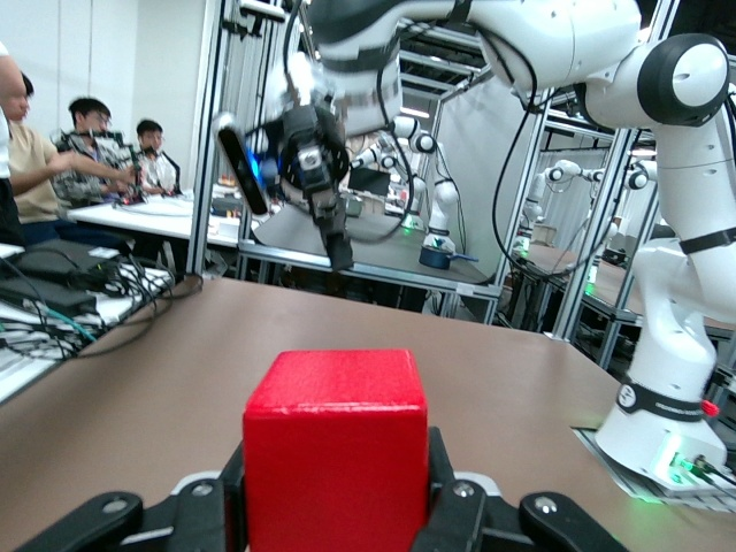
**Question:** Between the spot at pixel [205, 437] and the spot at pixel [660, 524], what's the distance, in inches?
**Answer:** 26.9 in

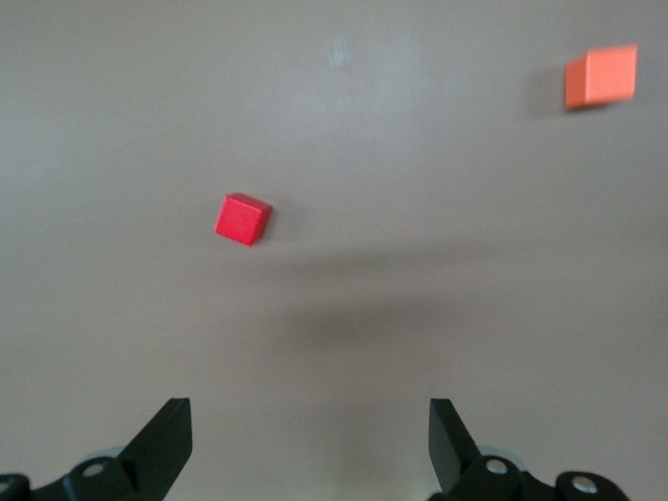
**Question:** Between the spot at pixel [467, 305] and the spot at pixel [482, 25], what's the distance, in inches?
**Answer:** 13.4 in

